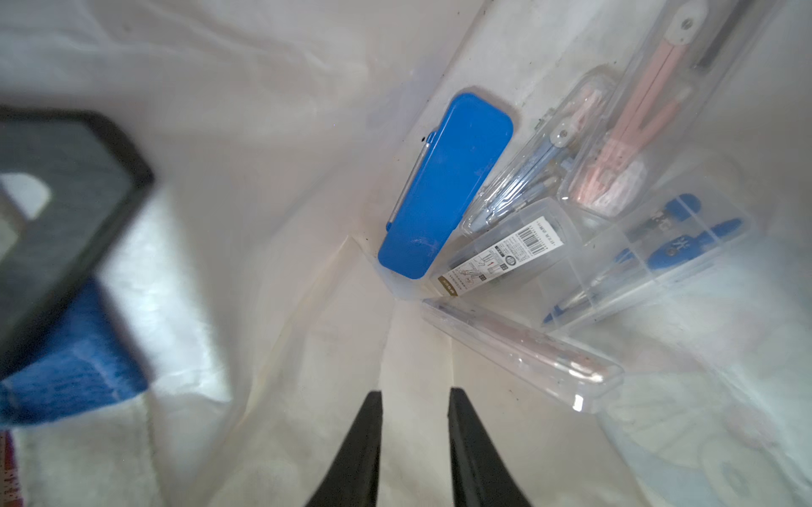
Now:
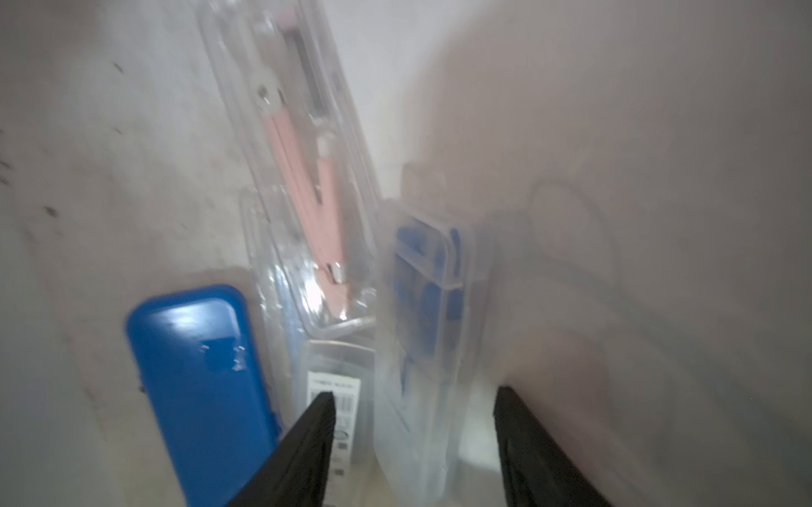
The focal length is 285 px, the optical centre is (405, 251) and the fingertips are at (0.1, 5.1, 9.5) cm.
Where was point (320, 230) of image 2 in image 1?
[624, 144]
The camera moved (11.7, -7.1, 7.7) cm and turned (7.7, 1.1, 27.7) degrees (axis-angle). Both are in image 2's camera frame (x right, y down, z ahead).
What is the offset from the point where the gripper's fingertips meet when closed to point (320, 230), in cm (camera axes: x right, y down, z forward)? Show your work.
Same point in image 1: (624, 144)
Lens distortion: small
With the camera's turn undone = (624, 144) rotated by (-7.7, -1.1, -27.7) degrees = (543, 105)
Disparity in x = 543 − 320 = 223 px
Pixels from centre = 543 − 405 = 138 px
Depth = (focal length × move right − pixels from centre × move ahead) ÷ disparity = (285 × 11.7 − 138 × 7.7) ÷ 223 = (3334.5 − 1062.6) ÷ 223 = 2271.9 ÷ 223 = 10.2 cm
Right of the camera = (x − centre x) × depth ÷ focal length = (320 − 405) × 10.2 ÷ 285 = -3.0 cm
Down from the camera = (y − centre y) × depth ÷ focal length = (230 − 251) × 10.2 ÷ 285 = -0.8 cm
Offset = (right, down, depth) − fingertips = (-3.0, -0.8, 10.2) − (0.1, 5.1, 9.5) = (-3.1, -5.9, 0.7) cm
Would closing now pinch that exact spot? no
